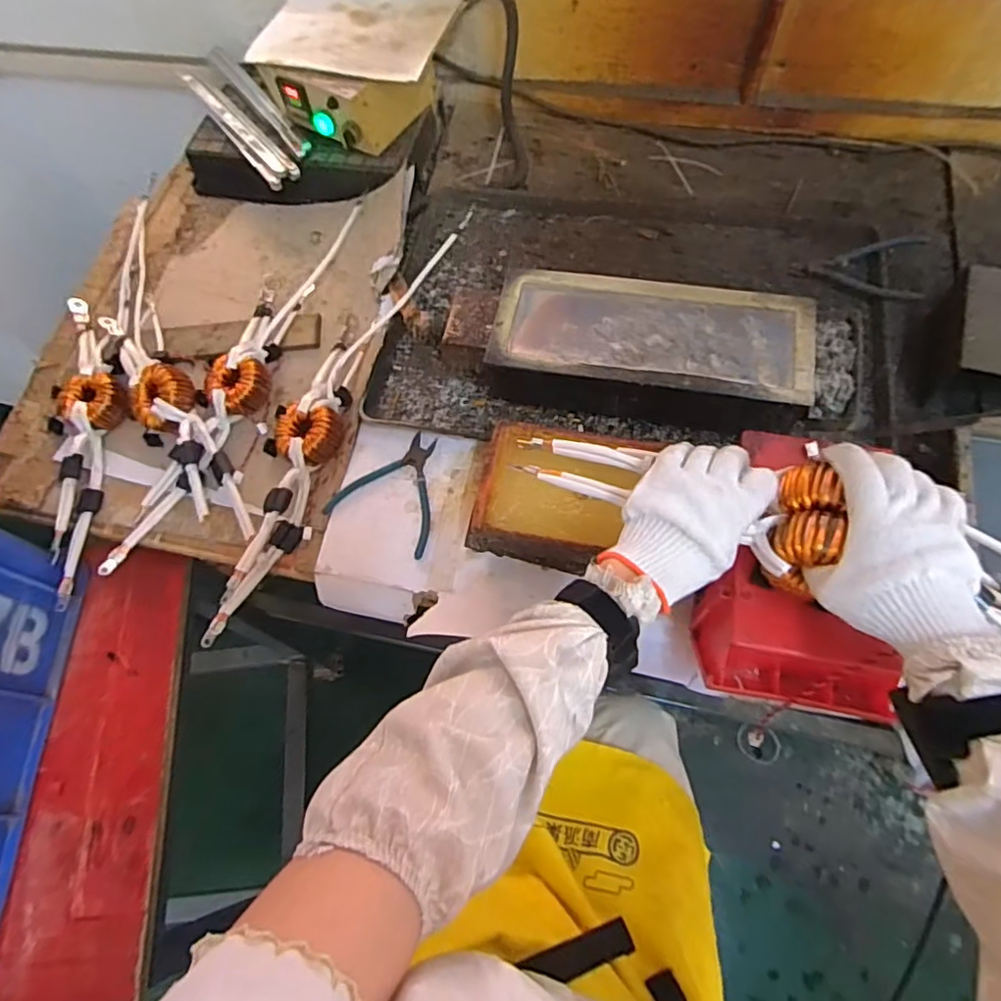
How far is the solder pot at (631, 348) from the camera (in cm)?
69.1
